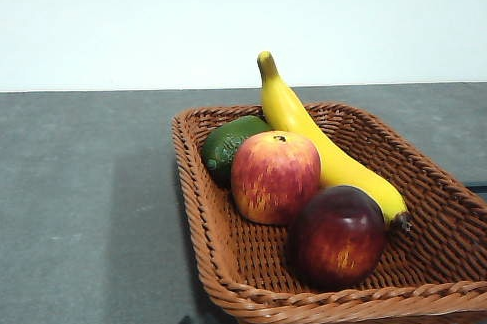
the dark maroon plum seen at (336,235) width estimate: 2 inches
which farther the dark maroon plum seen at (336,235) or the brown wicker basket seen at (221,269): The dark maroon plum
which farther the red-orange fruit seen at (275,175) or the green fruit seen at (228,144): The green fruit
